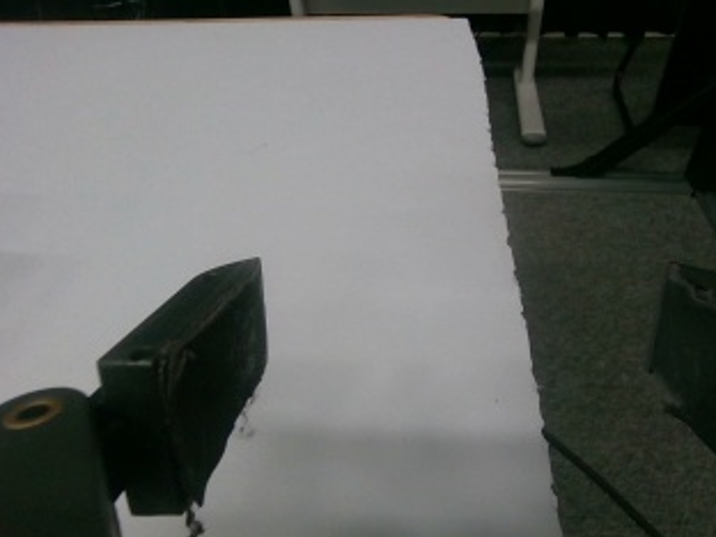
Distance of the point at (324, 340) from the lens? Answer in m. 0.159m.
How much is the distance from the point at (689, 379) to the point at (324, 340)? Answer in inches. 4.1in.
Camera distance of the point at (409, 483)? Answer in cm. 12.3cm.
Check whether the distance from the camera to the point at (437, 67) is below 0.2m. No.
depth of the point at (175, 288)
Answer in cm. 18.4cm.
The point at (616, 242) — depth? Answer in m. 1.087m.
